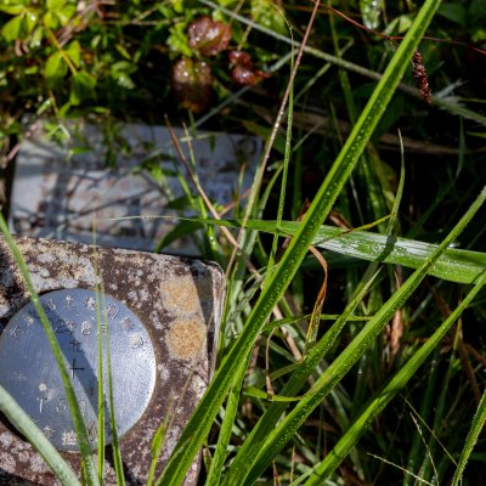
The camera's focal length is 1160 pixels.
Q1. Compute the norm of the vector from the green grass blade @ column 6, row 237 to the red-tinged leaf @ column 192, row 84.
A1. Around 28.8 cm

Q2. Compute the norm of the vector from the metal disc on marker @ column 80, row 363 to the stone survey marker @ column 28, row 368.
A2. Around 2.9 cm

Q3. Compute the norm of the vector from pixel column 142, row 146 to pixel column 52, row 160.
A3. Around 6.6 cm

Q4. Compute the norm of the vector from pixel column 35, row 50 to pixel column 424, row 141.
A4. Around 28.6 cm

Q5. What distance separates the red-tinged leaf @ column 192, row 84 from the camera?
A5. Around 81.9 cm

Q6. Give the depth of the green grass blade @ column 6, row 237 relative to the camera.
A6. Around 57.3 cm

Q7. Tell me how far into the scene the metal disc on marker @ column 80, row 363 sits, measured from the camera.
A7. Around 64.0 cm

